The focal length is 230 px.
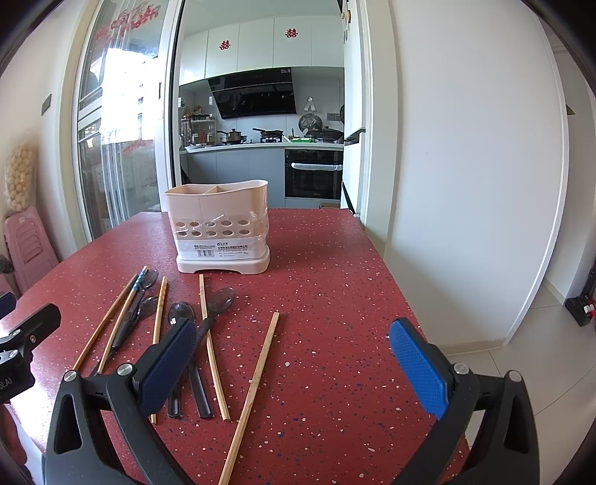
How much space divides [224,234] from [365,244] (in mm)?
269

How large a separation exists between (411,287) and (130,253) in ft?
2.457

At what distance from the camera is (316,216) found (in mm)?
590

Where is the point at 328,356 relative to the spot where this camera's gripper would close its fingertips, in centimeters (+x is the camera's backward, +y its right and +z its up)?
(-7.9, 3.5, -6.2)

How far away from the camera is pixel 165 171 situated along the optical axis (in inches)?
25.98

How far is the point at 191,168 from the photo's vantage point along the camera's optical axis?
6.846 feet

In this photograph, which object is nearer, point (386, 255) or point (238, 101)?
point (386, 255)

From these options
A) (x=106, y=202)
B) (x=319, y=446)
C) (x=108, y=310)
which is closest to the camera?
(x=319, y=446)

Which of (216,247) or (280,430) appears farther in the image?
(216,247)

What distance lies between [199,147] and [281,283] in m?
2.337

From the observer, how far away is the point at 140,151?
692 millimetres

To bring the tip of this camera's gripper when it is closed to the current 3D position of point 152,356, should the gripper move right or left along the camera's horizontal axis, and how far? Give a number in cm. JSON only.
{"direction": "left", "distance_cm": 5.5}

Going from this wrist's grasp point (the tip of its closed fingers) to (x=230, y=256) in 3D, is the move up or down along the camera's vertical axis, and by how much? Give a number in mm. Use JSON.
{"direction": "up", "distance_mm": 35}

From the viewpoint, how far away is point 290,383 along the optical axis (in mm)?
179

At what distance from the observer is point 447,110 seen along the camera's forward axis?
0.396m

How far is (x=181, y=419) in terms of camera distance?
0.439 feet

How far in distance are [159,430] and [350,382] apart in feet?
0.560

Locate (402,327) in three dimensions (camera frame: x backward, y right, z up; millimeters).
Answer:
(-94, 51, -34)

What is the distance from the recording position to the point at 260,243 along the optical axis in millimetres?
339

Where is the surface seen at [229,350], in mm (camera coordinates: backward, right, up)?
(-212, -63, -95)

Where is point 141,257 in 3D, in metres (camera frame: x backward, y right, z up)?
(-0.384, -0.297, -0.004)

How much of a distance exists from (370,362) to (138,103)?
0.992 meters

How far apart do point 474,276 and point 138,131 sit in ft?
4.194

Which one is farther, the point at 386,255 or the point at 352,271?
the point at 386,255

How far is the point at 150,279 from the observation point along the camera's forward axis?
1.021 ft

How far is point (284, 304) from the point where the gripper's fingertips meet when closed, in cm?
14.8

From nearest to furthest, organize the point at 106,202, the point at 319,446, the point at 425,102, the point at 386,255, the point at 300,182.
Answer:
the point at 319,446
the point at 425,102
the point at 386,255
the point at 106,202
the point at 300,182
